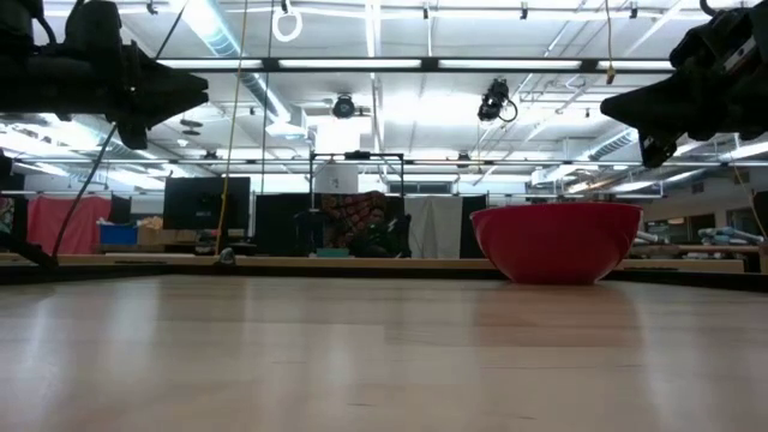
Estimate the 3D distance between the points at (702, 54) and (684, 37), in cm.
2.7
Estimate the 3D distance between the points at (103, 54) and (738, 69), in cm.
54.0
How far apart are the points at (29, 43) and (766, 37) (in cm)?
66.4
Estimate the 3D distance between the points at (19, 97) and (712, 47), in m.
0.662
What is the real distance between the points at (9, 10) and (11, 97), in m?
0.087
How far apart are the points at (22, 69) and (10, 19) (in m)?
0.055
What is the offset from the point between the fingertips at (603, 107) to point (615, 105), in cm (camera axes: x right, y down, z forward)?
0.6, 0.0, -1.0
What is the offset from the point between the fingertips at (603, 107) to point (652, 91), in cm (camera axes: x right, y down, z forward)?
3.6, -0.9, -2.0
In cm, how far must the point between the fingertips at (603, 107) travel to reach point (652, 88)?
4.3
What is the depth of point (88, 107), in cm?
40.3
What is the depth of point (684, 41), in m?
0.402
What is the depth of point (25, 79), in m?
0.369
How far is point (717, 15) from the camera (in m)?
0.372
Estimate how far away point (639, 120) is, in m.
0.393
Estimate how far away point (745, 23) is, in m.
0.303
